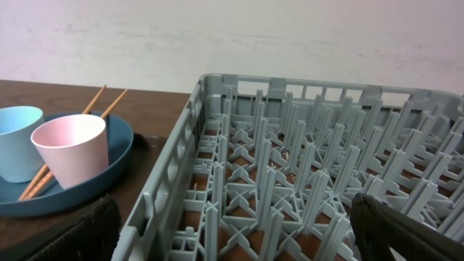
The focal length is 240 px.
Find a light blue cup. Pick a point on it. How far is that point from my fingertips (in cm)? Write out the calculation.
Where the fingertips would meet: pixel (229, 215), depth ~ 9.5 cm
Light blue cup: pixel (22, 118), depth ~ 31.3 cm
Ahead = object depth - fingertip depth = 31.3 - 9.5 = 21.8 cm
Right of the fingertips ~ -27.9 cm
Down from the fingertips ~ -4.9 cm
Total distance = sqrt(ahead**2 + right**2 + down**2) = sqrt(21.8**2 + (-27.9)**2 + (-4.9)**2) = 35.7 cm
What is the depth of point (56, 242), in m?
0.066
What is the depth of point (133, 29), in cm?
54.7
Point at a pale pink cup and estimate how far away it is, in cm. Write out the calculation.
Pixel: (68, 138)
Edges: (61, 117), (91, 177)
Apparent span = sqrt((91 - 61)**2 + (177 - 117)**2) = 67 px
True span ~ 8.8 cm
Depth = focal length * true span / apparent span = 240 * 8.8 / 67 = 31.5 cm
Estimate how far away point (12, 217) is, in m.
0.268
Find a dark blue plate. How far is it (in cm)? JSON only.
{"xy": [55, 199], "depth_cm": 24.9}
